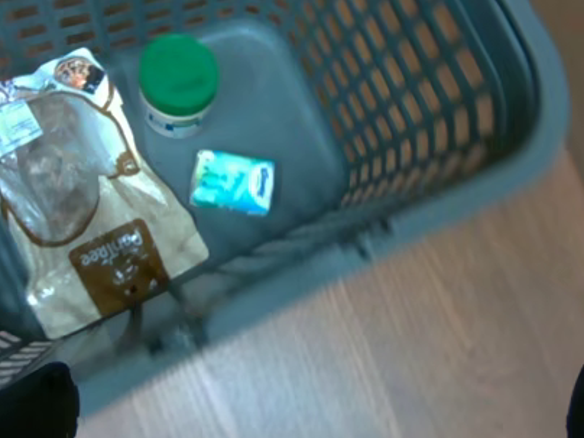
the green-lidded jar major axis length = 9.3 cm
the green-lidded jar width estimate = 6.1 cm
